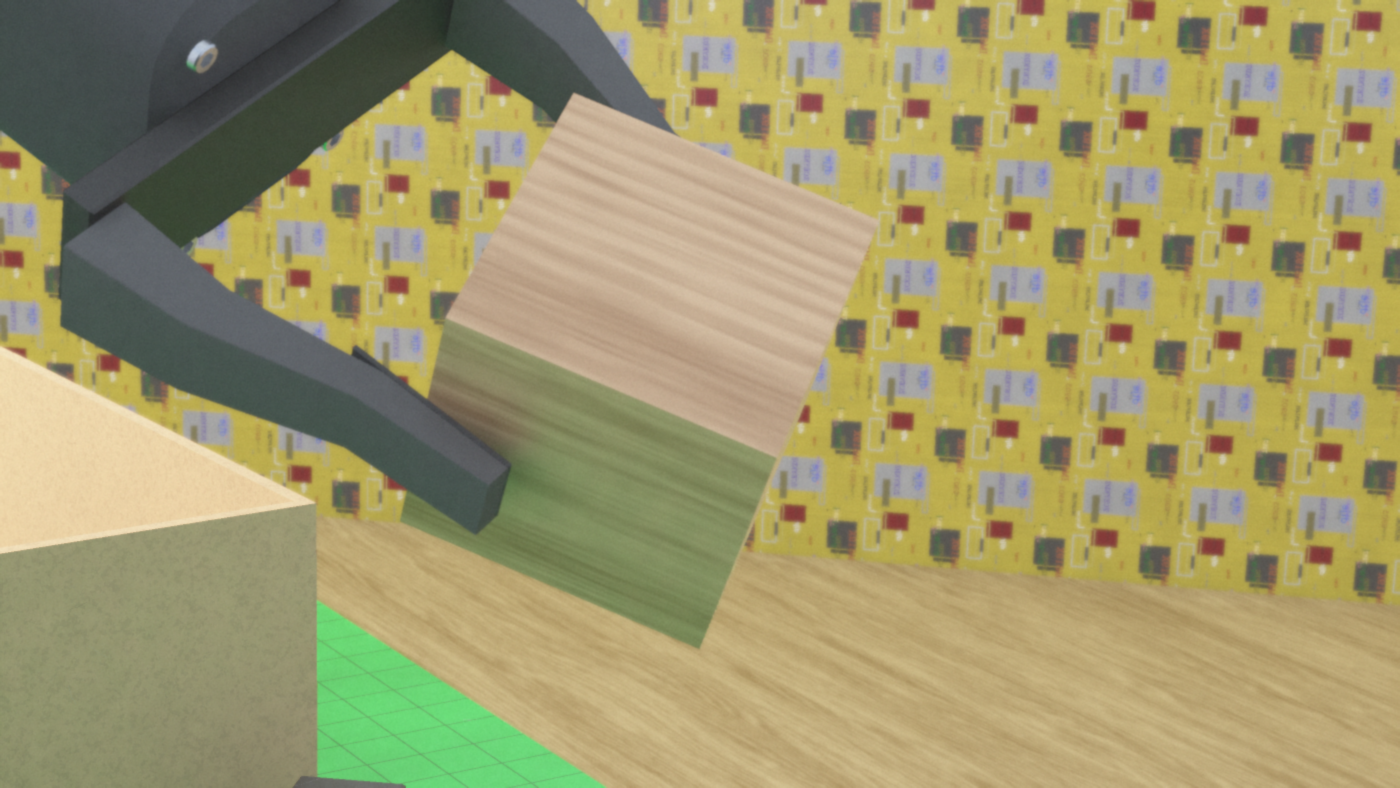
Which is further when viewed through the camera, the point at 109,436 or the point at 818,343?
the point at 109,436

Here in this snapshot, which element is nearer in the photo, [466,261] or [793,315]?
[793,315]

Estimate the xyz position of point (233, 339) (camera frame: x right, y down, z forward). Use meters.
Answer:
(-0.064, -0.008, 0.366)

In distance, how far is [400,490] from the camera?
4.476m

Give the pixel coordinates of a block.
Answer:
(640, 362)

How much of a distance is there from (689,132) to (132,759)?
343.7 cm

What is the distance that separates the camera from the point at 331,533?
173.97 inches

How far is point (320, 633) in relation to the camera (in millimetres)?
1115

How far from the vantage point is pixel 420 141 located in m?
4.330

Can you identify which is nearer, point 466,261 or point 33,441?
point 33,441

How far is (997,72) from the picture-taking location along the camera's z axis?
413.8cm

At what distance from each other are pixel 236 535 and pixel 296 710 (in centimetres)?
6.8

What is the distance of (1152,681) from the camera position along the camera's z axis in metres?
3.834

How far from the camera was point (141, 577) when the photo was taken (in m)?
0.844

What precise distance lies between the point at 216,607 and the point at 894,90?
3.387 m

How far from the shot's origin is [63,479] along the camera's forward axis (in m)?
1.033

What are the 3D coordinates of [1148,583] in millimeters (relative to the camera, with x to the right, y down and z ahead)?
(723, 305, 4283)

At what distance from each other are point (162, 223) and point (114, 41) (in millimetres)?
27
